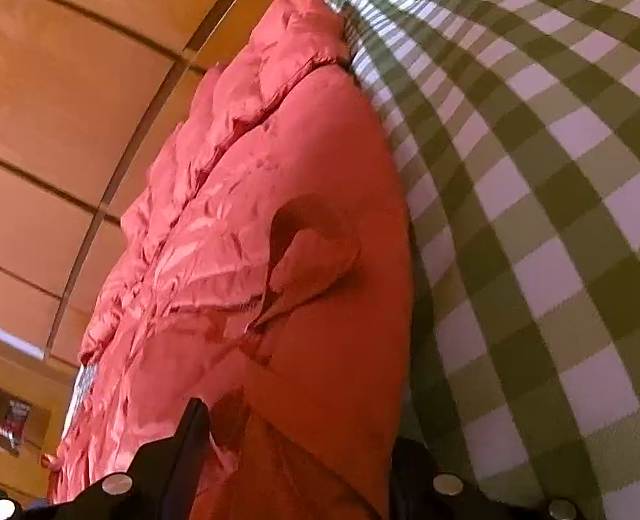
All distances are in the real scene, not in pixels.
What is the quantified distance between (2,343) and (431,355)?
3.044m

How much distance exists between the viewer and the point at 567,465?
0.076m

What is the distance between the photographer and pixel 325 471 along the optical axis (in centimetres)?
8.6

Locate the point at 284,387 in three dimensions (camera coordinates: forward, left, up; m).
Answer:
(0.103, 0.009, -0.034)

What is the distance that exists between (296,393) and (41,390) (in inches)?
118.56

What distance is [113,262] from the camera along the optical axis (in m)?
0.863

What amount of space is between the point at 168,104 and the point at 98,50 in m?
0.159

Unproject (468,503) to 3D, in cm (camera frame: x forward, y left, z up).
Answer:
(7.1, -3.4, -5.1)

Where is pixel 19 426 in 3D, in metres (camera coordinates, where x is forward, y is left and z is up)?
(2.377, 2.447, -1.307)

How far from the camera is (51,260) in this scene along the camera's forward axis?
2.789ft

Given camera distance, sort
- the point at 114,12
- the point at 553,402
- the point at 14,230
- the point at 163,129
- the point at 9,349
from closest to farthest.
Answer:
the point at 553,402
the point at 114,12
the point at 163,129
the point at 14,230
the point at 9,349

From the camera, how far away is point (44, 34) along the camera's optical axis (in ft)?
1.545

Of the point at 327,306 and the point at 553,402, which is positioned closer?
the point at 553,402

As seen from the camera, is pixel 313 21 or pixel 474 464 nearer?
pixel 474 464

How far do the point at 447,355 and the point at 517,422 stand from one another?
33 mm

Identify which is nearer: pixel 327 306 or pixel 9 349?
pixel 327 306

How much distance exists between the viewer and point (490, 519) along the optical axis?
0.066 meters

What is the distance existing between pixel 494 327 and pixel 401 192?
0.073 m

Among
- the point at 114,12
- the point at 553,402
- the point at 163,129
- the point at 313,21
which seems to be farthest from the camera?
the point at 163,129

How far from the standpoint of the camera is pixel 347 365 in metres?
0.109

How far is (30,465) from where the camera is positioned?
6.132 feet

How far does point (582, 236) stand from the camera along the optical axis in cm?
9.4

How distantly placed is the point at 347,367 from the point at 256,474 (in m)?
0.039
